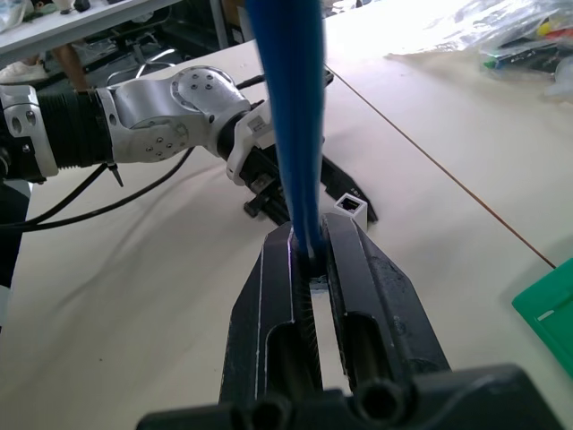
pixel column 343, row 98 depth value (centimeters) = 44.2
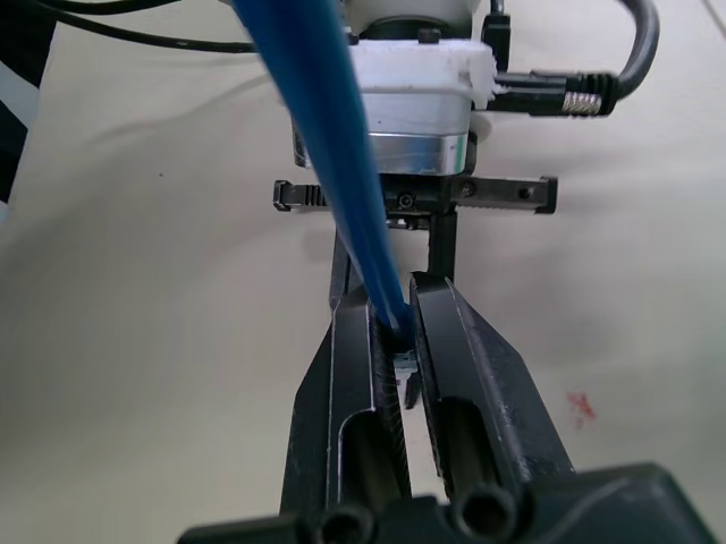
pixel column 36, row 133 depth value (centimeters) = 26.6
